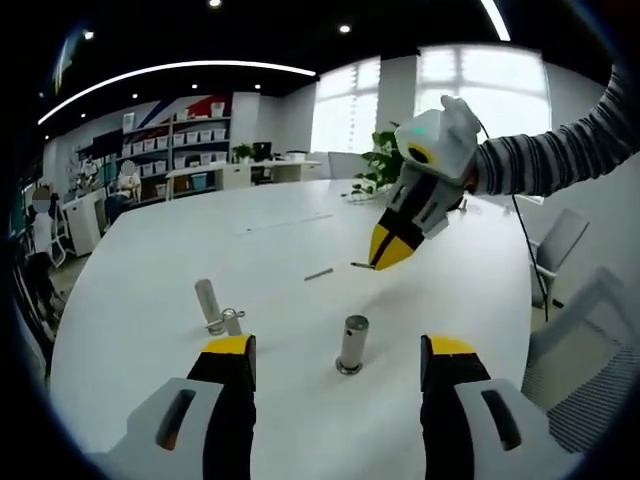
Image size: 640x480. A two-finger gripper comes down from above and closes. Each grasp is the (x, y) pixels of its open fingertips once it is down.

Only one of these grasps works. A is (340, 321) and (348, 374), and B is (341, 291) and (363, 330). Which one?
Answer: A

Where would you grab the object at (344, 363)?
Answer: [[330, 340], [375, 349]]

